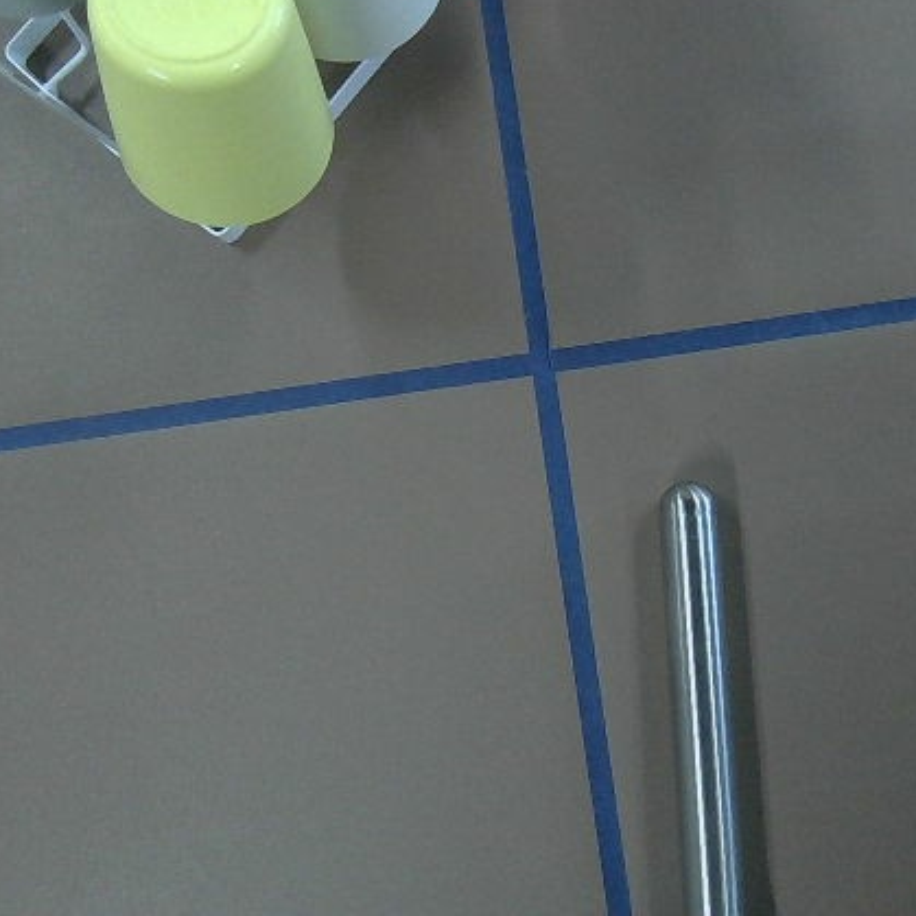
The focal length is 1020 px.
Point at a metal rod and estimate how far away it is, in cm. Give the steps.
Location: (689, 510)
Endpoints: (675, 701), (727, 698)
Apparent size = √((727 - 675)² + (701 - 698)²) = 52 px
Physical size ≈ 2.1 cm
Distance from the camera = focal length × physical size / apparent size = 1020 × 2.1 / 52 = 41.2 cm
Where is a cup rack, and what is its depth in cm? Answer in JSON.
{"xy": [25, 64], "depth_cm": 45.5}
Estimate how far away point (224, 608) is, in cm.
43.6
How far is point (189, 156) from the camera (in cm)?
32.1
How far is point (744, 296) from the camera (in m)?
0.44
